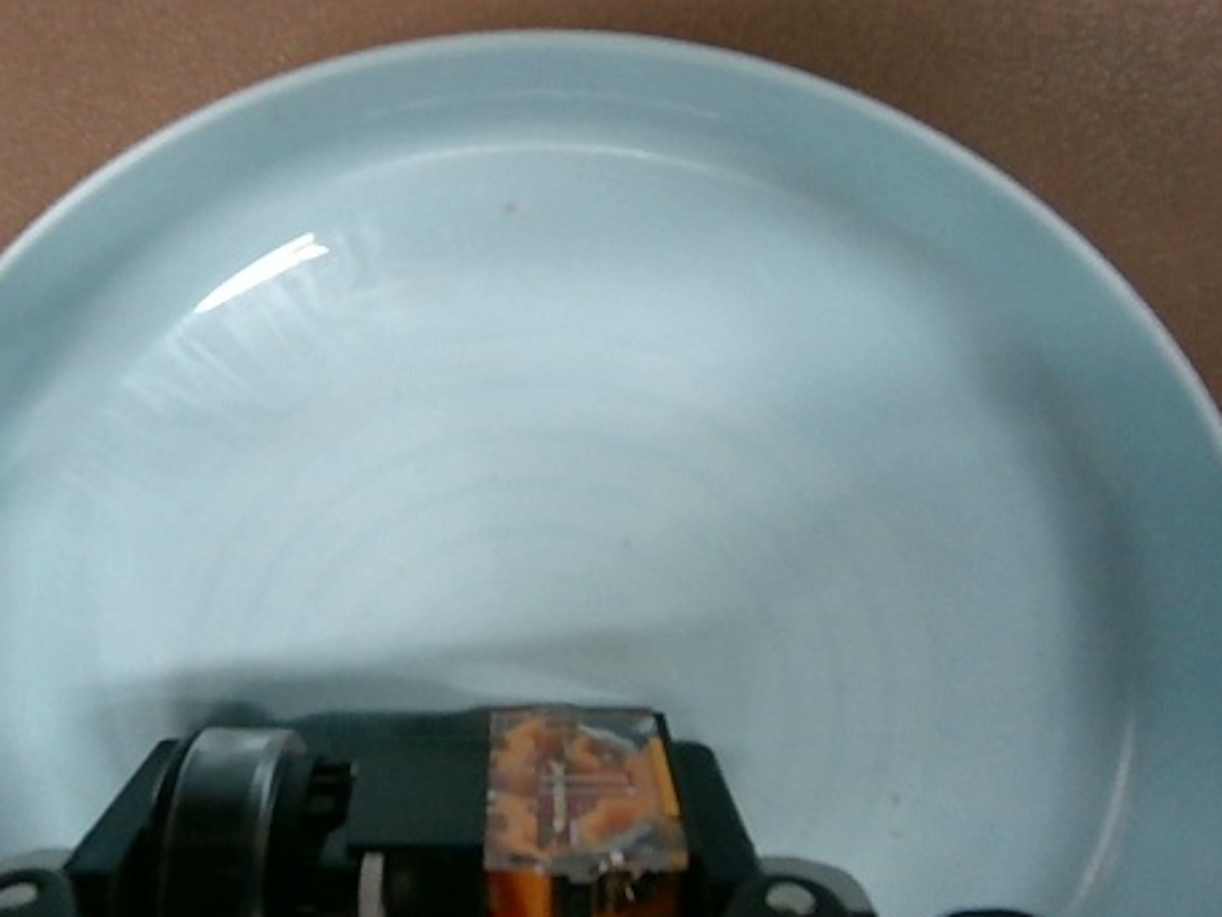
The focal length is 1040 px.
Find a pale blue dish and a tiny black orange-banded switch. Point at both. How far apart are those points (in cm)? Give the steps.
Pale blue dish: at (509, 364), depth ≈ 13.4 cm
Tiny black orange-banded switch: at (581, 819), depth ≈ 12.3 cm
Gap in the image plane ≈ 5.5 cm
Depth gap = 13.4 − 12.3 = 1.1 cm
Total distance = √(gap in the image plane² + depth gap²) = √(5.5² + 1.1²) = 5.6 cm
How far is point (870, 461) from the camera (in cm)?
13.4
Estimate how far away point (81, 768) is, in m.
0.151
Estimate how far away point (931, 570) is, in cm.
13.7
